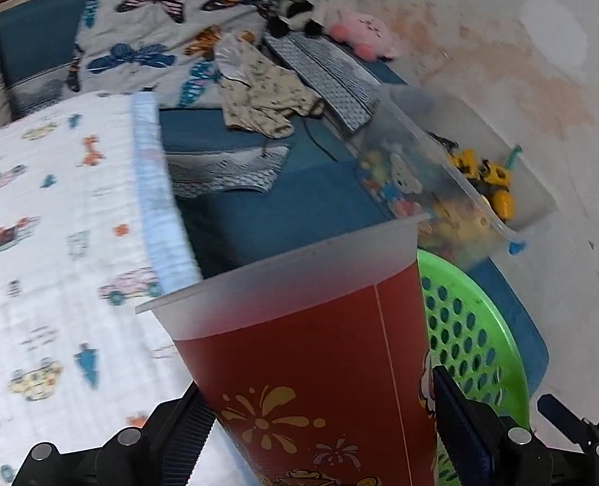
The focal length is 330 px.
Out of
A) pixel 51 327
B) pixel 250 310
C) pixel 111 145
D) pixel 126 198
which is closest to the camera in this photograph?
pixel 250 310

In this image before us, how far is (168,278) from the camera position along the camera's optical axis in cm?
23.4

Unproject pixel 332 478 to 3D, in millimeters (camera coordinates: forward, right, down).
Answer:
(76, 8, 65)

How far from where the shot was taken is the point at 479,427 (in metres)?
0.068

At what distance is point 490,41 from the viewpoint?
631 millimetres

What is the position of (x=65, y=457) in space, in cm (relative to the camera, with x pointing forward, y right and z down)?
(6.0, -6.7, 5.6)

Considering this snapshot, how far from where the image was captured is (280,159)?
764 millimetres

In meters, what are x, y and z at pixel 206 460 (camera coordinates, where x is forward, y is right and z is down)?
(0.168, -0.061, 0.132)

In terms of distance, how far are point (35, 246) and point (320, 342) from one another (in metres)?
0.271

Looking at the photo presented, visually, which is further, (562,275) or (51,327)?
(562,275)

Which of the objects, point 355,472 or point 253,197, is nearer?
point 355,472

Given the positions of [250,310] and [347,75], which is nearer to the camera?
[250,310]

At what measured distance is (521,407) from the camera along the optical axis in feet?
0.806

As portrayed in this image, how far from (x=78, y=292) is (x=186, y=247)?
0.094 meters

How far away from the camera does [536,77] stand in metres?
0.568

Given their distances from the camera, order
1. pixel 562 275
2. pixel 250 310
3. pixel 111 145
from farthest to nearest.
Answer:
pixel 562 275
pixel 111 145
pixel 250 310

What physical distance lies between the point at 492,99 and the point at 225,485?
0.920 m

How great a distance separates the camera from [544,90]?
1.848 ft

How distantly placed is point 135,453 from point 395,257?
0.081m

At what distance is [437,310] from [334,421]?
29.8 cm

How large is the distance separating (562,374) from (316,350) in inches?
38.55

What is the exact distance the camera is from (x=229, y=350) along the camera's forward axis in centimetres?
7.4

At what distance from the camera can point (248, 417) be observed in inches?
3.07
